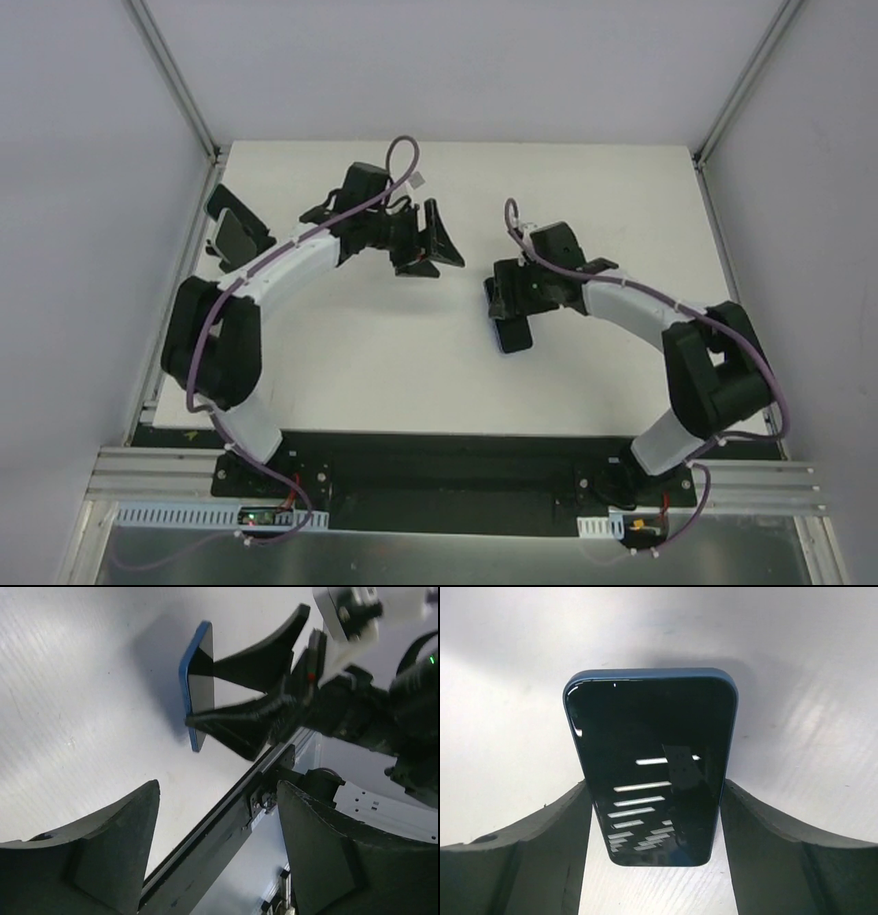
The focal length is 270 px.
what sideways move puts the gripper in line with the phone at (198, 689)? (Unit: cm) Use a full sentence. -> The off-center distance of the phone at (198, 689) from the gripper centerline is 2.0cm to the left.
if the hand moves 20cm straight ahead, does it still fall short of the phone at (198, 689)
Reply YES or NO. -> NO
